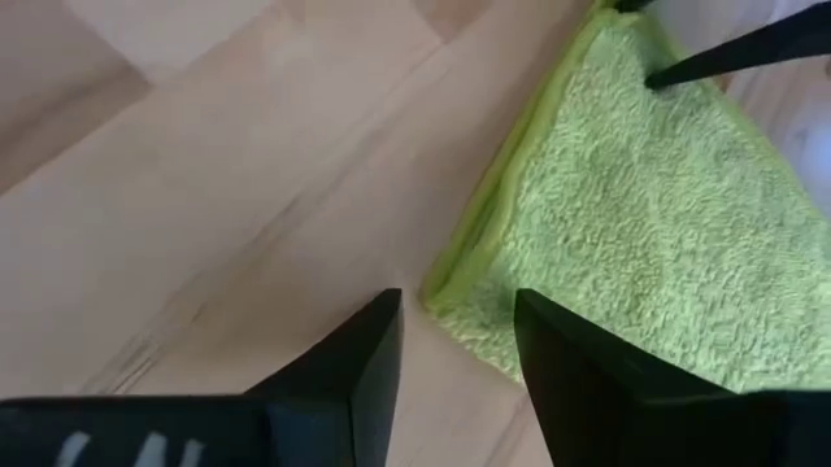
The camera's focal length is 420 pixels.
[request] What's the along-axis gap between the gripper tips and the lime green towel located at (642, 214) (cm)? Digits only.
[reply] 3.8
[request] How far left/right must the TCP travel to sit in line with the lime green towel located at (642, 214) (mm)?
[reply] 65 to the right
